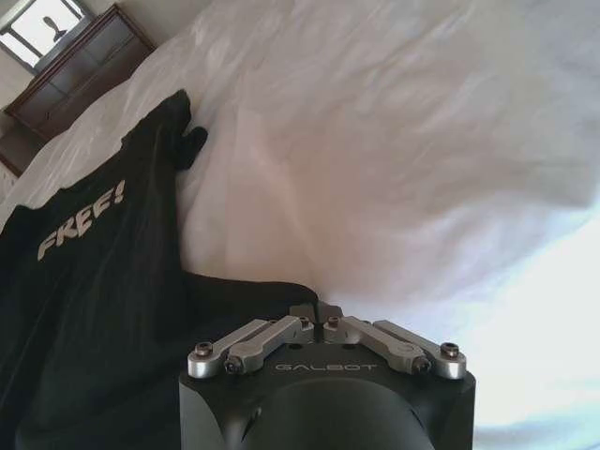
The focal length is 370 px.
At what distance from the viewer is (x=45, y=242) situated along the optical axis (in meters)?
0.585

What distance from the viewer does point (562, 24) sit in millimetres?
249

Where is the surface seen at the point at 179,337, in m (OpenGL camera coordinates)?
(-0.089, -0.085, -0.283)

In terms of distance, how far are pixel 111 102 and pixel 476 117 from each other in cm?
127.2

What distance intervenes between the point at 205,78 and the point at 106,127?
1.434ft

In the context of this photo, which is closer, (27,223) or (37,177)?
(27,223)

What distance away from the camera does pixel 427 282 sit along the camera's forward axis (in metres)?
0.212

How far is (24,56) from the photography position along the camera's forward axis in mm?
2915

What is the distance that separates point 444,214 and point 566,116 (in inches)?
3.52

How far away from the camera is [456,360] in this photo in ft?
0.392

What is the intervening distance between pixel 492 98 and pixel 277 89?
0.240m

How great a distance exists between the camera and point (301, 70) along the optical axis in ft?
1.388

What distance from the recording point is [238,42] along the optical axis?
68.3 centimetres

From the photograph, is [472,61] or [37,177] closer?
[472,61]

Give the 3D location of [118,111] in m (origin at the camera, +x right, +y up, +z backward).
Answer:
(-0.497, 0.328, -1.028)

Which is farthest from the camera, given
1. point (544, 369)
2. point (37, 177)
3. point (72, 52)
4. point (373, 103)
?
point (72, 52)

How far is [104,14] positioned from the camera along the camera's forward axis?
8.529 feet
